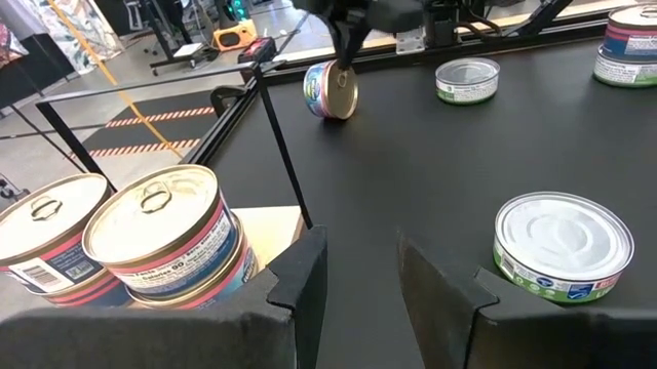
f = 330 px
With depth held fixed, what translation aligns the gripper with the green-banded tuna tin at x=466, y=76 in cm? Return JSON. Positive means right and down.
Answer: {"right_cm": 18, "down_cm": -4}
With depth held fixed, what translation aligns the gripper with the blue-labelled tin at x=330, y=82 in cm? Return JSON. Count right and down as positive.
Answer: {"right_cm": -1, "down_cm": -4}
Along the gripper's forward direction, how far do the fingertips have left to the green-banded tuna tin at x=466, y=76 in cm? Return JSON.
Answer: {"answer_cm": 40}
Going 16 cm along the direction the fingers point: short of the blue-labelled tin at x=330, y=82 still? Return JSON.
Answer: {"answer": true}
